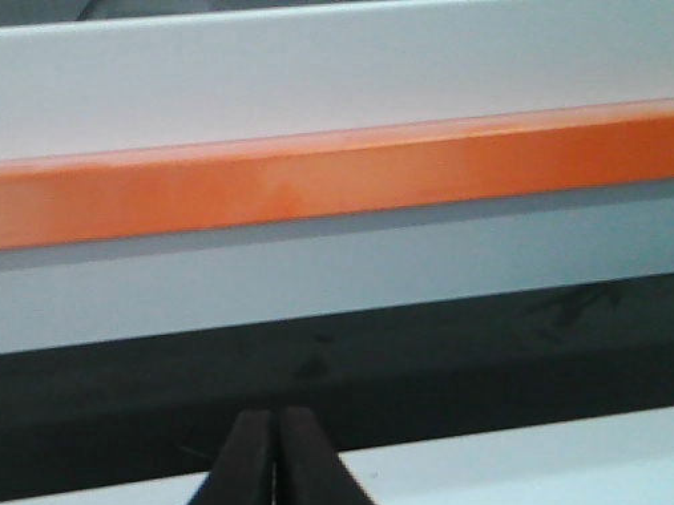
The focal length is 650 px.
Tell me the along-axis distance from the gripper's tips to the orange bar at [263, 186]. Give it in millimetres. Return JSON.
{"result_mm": 93}
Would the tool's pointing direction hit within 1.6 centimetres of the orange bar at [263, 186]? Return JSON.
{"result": false}
